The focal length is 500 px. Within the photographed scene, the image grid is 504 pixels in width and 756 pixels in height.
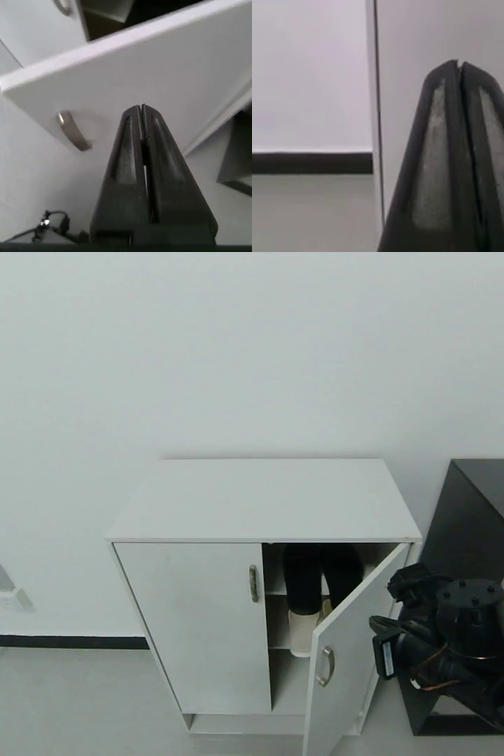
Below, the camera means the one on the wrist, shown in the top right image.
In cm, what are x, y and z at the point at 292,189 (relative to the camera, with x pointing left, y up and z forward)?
(18.6, -13.6, 110.4)

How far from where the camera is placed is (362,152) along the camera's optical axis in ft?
3.53

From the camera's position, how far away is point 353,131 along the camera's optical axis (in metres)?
1.04

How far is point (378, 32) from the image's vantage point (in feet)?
1.71

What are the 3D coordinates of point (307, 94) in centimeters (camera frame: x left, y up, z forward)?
(13.6, 6.3, 96.8)

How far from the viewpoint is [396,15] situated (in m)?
0.51

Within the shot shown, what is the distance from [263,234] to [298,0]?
490mm

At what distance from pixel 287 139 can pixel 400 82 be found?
0.53 meters

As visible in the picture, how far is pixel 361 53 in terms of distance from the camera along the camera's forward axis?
89.1 centimetres

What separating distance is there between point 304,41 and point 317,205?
1.233ft

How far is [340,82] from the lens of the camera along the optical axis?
0.94 m

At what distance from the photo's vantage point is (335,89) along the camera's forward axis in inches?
37.74

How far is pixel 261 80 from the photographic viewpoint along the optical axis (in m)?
0.95

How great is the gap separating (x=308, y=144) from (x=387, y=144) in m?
0.45

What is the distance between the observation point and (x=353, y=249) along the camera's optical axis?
3.323 ft

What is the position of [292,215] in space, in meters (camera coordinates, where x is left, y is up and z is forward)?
(0.179, -0.184, 1.067)
